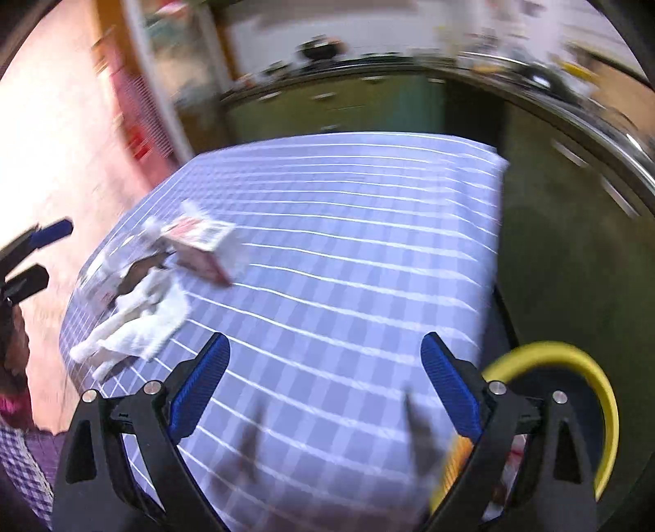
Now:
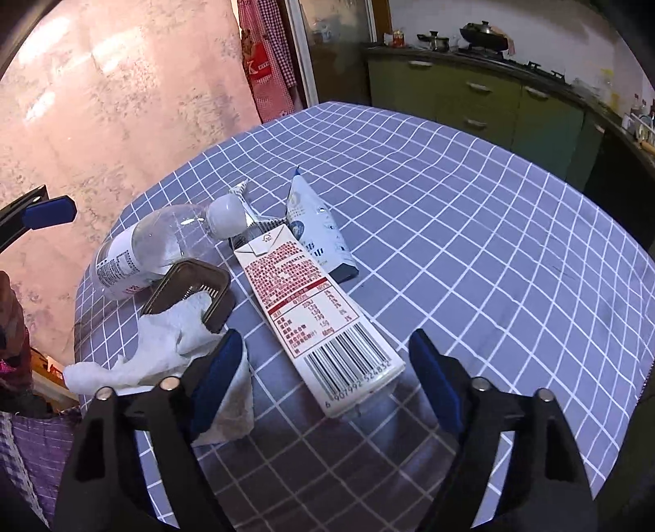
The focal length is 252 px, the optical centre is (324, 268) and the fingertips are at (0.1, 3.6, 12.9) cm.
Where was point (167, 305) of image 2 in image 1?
[133, 286]
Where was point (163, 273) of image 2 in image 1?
[124, 276]
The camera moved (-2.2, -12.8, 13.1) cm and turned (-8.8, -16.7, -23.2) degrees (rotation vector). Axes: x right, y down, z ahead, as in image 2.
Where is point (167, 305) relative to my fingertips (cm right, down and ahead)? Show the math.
Same point in image 1: (133, 286)
Lens distortion: too large to triangulate
Estimated depth ≈ 17.9 cm
Right of the camera ≈ -13.1 cm
Down from the camera ≈ 3.1 cm
From the fingertips = (right, down, depth) - fingertips = (-13.1, 3.1, 17.9) - (0.1, 3.6, 12.9) = (-13.2, -0.5, 5.0) cm
Between the fingers? no
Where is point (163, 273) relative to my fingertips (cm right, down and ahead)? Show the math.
Same point in image 1: (124, 276)
Lens distortion: too large to triangulate
Estimated depth ≈ 18.4 cm
Right of the camera ≈ -13.7 cm
Down from the camera ≈ 0.5 cm
From the fingertips = (right, down, depth) - fingertips = (-13.7, 0.5, 18.4) - (0.1, 3.6, 12.9) = (-13.8, -3.1, 5.5) cm
Between the fingers? no
